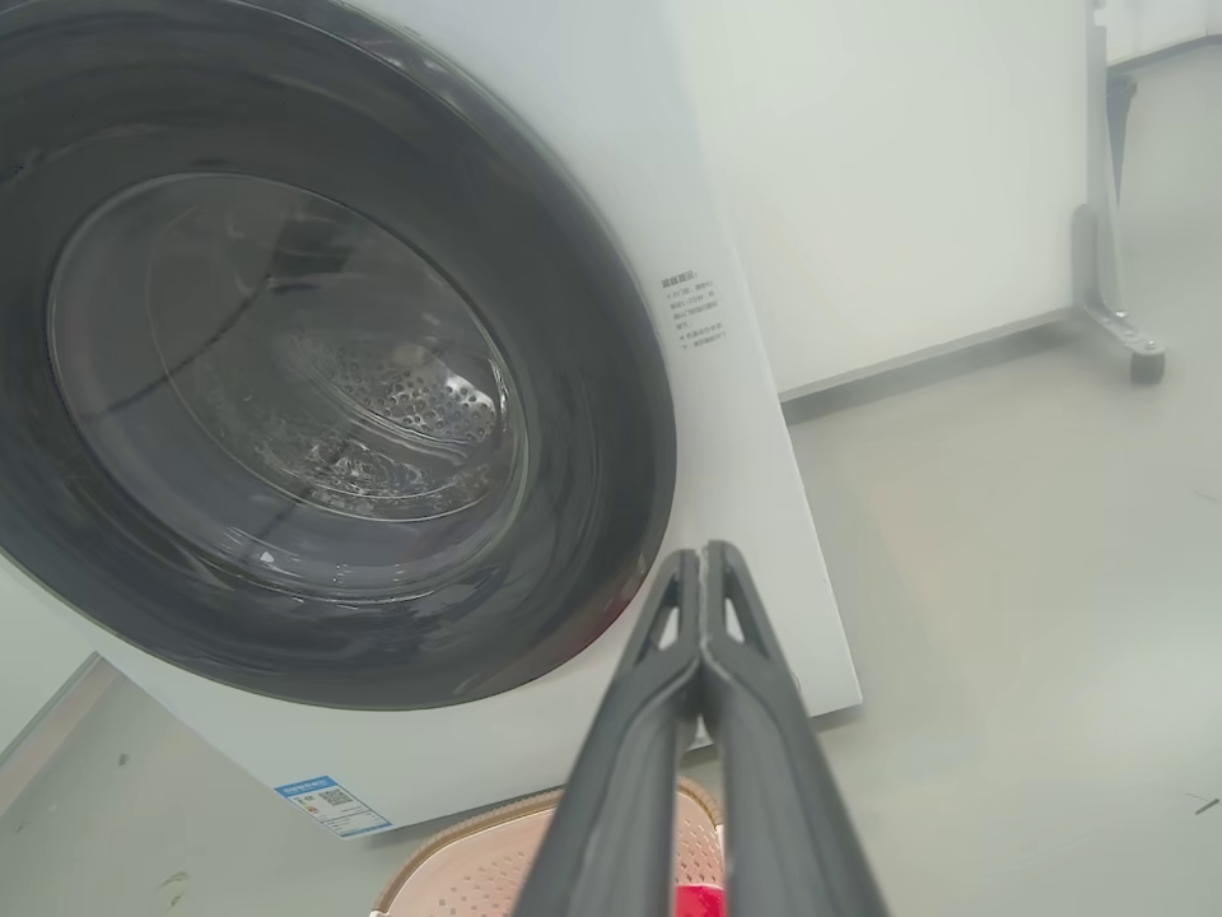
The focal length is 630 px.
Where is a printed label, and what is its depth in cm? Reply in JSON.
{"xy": [686, 291], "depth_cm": 35.7}
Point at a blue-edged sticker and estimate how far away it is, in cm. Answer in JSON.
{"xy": [318, 794], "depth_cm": 59.4}
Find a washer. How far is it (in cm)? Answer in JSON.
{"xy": [330, 390], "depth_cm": 43.5}
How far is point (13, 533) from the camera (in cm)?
35.9
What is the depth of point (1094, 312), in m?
0.940
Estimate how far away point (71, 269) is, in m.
0.320
